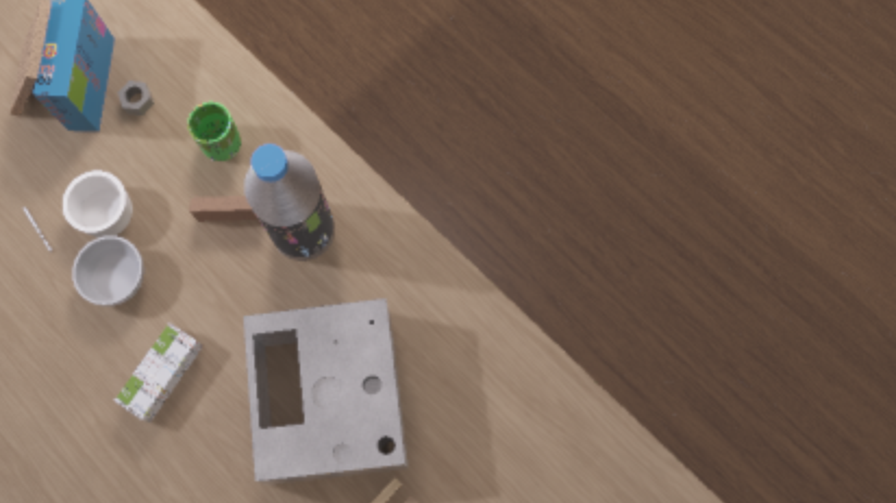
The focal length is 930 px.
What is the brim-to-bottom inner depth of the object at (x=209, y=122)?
around 0.051 meters
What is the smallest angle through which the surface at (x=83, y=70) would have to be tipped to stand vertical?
around 1°
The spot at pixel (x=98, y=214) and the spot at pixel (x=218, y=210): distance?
around 0.141 meters
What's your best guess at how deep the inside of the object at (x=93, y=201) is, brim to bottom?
around 0.031 meters
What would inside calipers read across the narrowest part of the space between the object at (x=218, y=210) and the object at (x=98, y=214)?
around 0.068 meters
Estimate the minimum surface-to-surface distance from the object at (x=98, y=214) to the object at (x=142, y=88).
around 0.083 meters
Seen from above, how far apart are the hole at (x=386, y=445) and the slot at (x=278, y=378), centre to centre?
around 0.119 meters
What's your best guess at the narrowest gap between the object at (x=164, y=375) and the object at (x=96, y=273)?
around 0.051 meters
